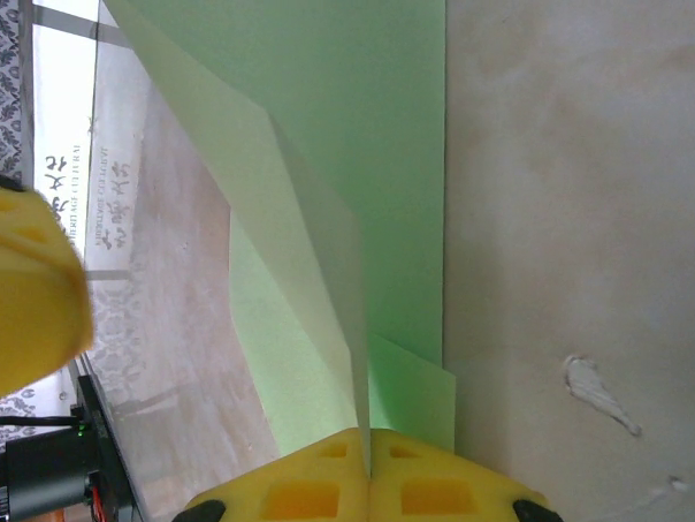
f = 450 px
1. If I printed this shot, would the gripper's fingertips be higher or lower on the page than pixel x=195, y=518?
The gripper's fingertips are higher in the shot.
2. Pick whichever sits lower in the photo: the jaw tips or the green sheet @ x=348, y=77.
In the photo, the jaw tips appear lower than the green sheet @ x=348, y=77.
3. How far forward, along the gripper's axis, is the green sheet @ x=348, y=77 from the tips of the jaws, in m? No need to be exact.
Close to 0.05 metres.
